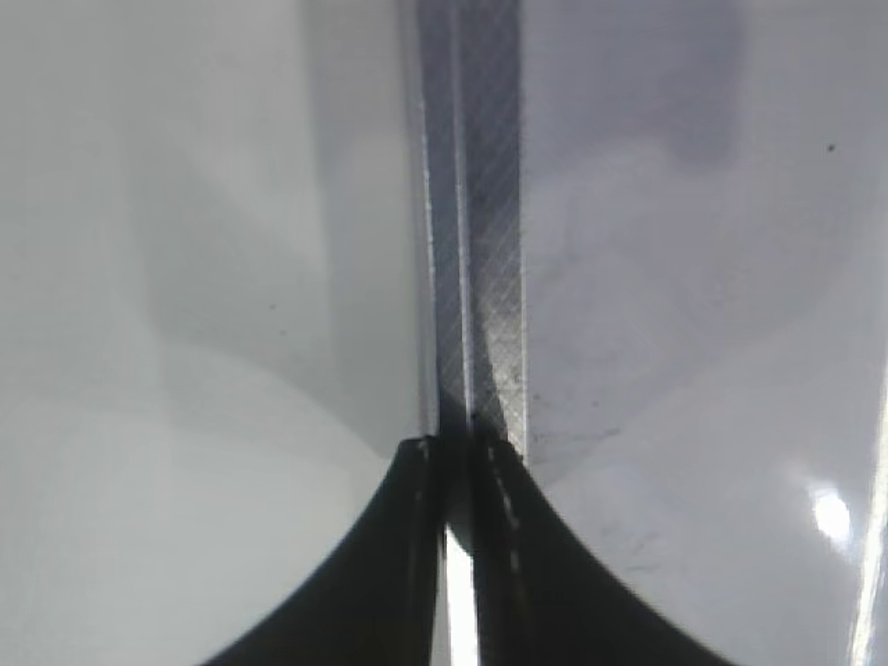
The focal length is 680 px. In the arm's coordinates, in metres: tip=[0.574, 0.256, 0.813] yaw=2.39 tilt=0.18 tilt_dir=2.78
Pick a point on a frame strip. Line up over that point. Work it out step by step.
Frame strip: at (479, 250)
Where the gripper would land: (453, 490)
Gap right in the picture ≈ 0.005 m
Gap up in the picture ≈ 0.044 m
Picture right, in the arm's axes = (cos(yaw), sin(yaw)) = (cos(2.39), sin(2.39)) = (-0.731, 0.683)
Picture up, in the arm's axes = (-sin(yaw), cos(yaw)) = (-0.683, -0.731)
Move = gap right × picture right + gap up × picture up = 0.005 × (-0.731, 0.683) + 0.044 × (-0.683, -0.731) = (-0.034, -0.029) m
New position = tip + move = (0.574, 0.256) + (-0.034, -0.029) = (0.540, 0.227) m
Distance to move = √((-0.034)² + (-0.029)²) = 0.045 m
Lined up to begin with (within 0.02 m)? 0.045 ≥ 0.02, so no
